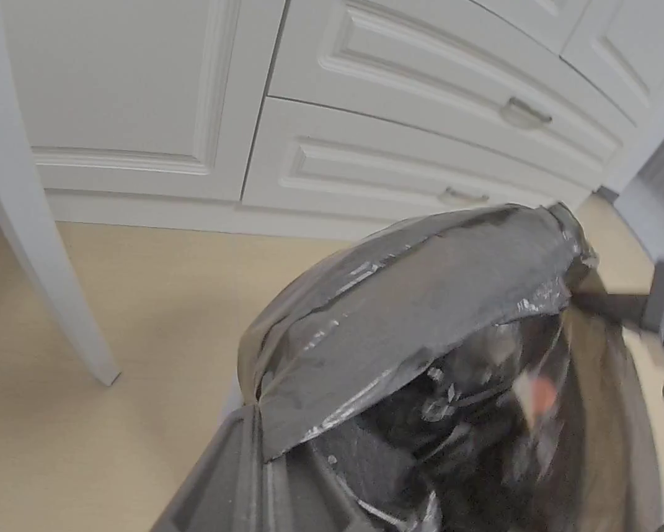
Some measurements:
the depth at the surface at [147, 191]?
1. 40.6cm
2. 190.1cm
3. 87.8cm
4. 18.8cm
1.
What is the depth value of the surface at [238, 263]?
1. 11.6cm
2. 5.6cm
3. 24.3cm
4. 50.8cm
4.
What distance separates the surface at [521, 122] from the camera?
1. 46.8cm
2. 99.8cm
1.
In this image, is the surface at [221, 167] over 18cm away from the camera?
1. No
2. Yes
2.
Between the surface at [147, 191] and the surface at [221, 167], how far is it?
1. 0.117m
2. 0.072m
1.
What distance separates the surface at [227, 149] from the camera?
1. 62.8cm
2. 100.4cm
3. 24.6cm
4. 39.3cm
4.
